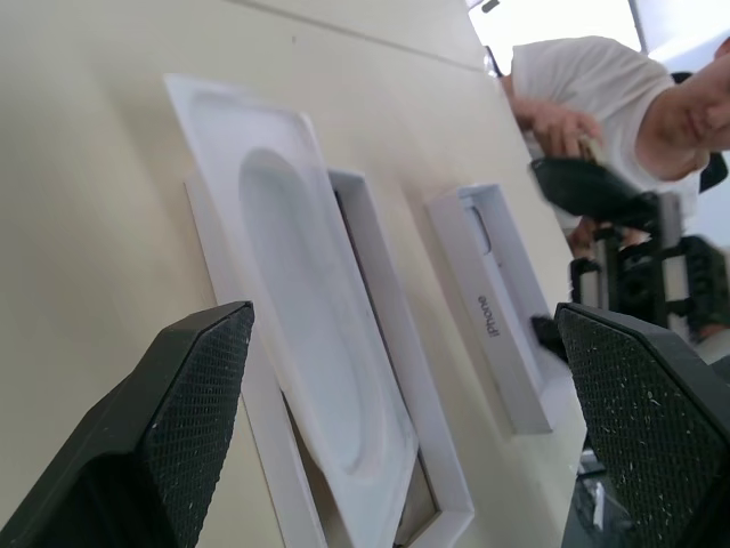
depth from camera for pixel [325, 259]
1. 13 centimeters
2. 9 centimeters
3. 21 centimeters
3. 21 centimeters
Depth to the person at [592, 93], please.
1. 29 centimeters
2. 17 centimeters
3. 91 centimeters
4. 52 centimeters
3. 91 centimeters
Which of pixel [405, 144] or pixel [698, 114] is the shorter distance from the camera?
1. pixel [698, 114]
2. pixel [405, 144]
2. pixel [405, 144]
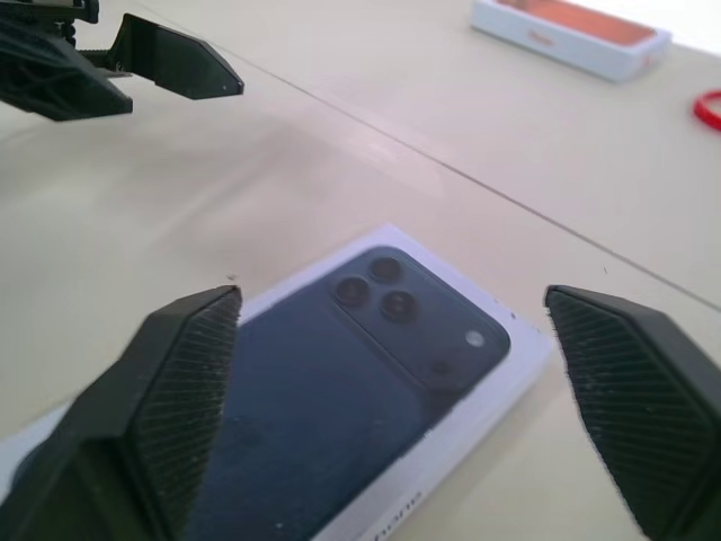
depth from camera for the lid at [371, 362]
1. 9 centimeters
2. 17 centimeters
2. 17 centimeters
Depth to pixel [420, 333], please.
1. 9 centimeters
2. 36 centimeters
3. 18 centimeters
4. 5 centimeters
3. 18 centimeters
Which of pixel [54, 105] or pixel [215, 179] is the shorter distance from the camera?
1. pixel [215, 179]
2. pixel [54, 105]
2. pixel [54, 105]
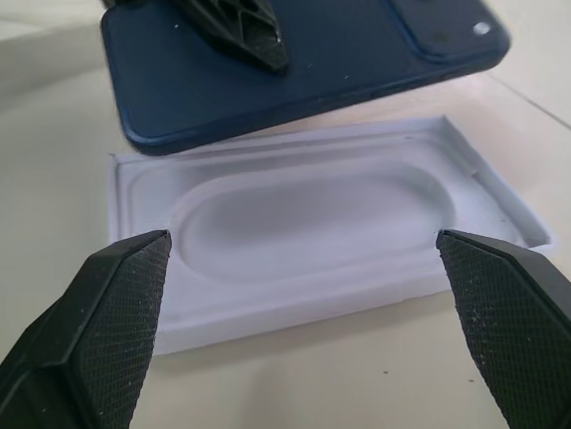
depth from camera for pixel [153, 152]
1. 14 centimeters
2. 26 centimeters
3. 4 centimeters
4. 7 centimeters
1. 14 centimeters
Depth to pixel [222, 8], please.
1. 9 centimeters
2. 22 centimeters
3. 14 centimeters
3. 14 centimeters
Which of pixel [251, 73] or pixel [104, 397] is the shorter distance from the camera?
1. pixel [251, 73]
2. pixel [104, 397]
2. pixel [104, 397]
